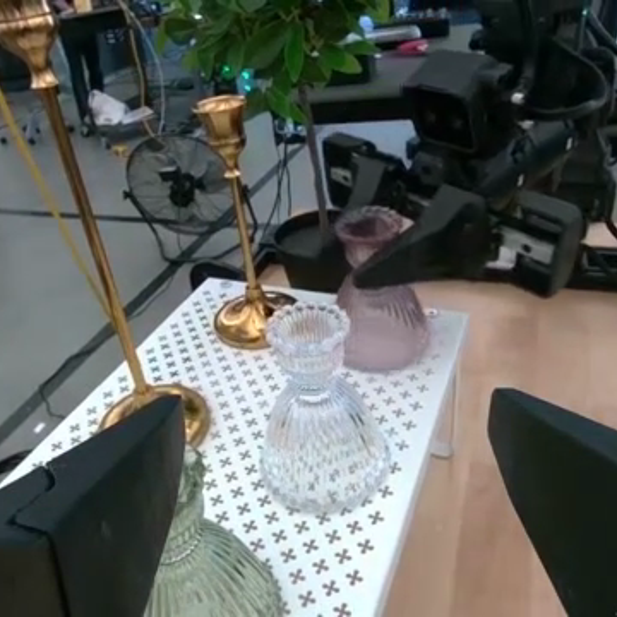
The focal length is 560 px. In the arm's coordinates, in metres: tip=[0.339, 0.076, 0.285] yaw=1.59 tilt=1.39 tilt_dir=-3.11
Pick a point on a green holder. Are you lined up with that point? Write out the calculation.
Green holder: at (218, 566)
Spot straight below the gripper: below the picture
Offset right in the picture ≈ -0.045 m
Offset up in the picture ≈ 0.044 m
Picture right, in the arm's axes = (cos(yaw), sin(yaw)) = (cos(1.59), sin(1.59)) = (-0.019, 1.000)
Picture up, in the arm's axes = (-sin(yaw), cos(yaw)) = (-1.000, -0.019)
Move = offset right × picture right + offset up × picture up = -0.045 × (-0.019, 1.000) + 0.044 × (-1.000, -0.019) = (-0.043, -0.046) m
New position = tip + move = (0.339, 0.076) + (-0.043, -0.046) = (0.296, 0.030) m
Distance to move = √((-0.043)² + (-0.046)²) = 0.063 m
Lined up (within 0.02 m)? 0.063 ≥ 0.02, so no
